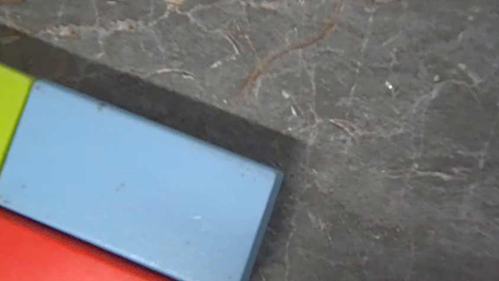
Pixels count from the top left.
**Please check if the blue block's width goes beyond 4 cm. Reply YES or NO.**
NO

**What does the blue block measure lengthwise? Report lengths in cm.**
6.1 cm

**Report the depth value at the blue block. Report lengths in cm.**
8.8 cm

